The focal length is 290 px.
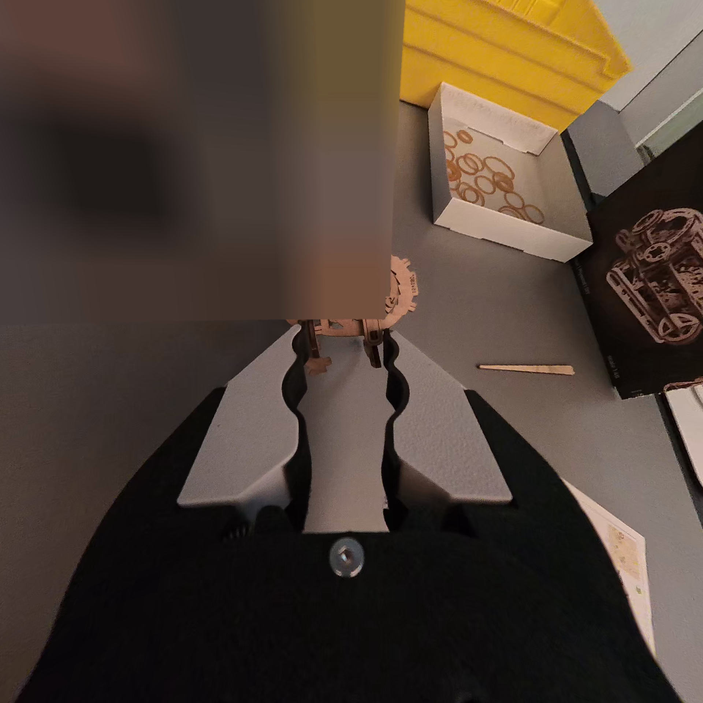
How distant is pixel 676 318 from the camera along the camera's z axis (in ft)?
0.796

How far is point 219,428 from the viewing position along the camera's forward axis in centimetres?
7.9

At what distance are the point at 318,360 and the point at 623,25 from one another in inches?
138.10

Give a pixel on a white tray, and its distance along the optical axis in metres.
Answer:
[506,232], 0.301 metres

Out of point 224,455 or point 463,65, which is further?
point 463,65

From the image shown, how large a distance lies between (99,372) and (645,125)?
12.430 feet

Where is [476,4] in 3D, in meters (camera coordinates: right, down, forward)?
(0.118, -0.328, 0.279)

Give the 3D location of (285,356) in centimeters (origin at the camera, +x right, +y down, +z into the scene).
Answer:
(-2.4, 0.2, 10.8)

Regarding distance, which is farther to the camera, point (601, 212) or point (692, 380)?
point (601, 212)

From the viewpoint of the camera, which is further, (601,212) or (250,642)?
(601,212)

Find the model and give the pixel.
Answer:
(401, 300)

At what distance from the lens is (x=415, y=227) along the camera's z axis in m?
0.290

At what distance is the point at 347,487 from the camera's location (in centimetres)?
18.7

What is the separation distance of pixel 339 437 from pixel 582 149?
1.886ft

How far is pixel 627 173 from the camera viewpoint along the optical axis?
1.536 ft

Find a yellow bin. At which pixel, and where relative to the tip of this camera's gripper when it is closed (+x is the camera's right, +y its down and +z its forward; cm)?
(494, 57), offset (15.5, -30.2, 16.3)

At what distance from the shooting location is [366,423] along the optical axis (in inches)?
8.11

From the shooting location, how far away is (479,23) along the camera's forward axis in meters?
0.292

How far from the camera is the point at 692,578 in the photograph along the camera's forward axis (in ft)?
0.770

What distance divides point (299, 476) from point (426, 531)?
1.27 inches
